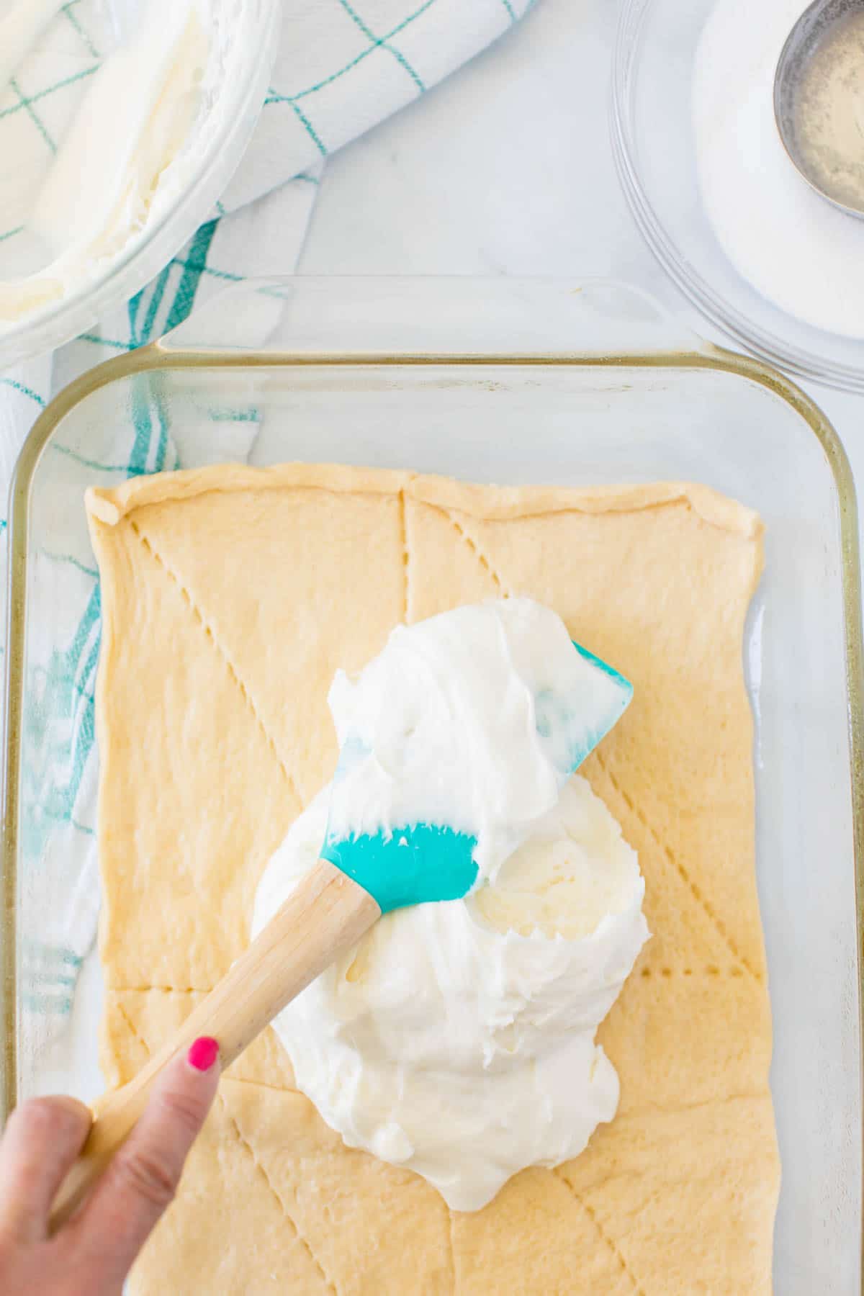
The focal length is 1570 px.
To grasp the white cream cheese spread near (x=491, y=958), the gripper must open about 10.7 centimetres.
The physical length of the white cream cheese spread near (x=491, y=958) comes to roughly 16.6 centimetres.
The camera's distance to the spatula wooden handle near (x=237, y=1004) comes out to 41.1 centimetres.
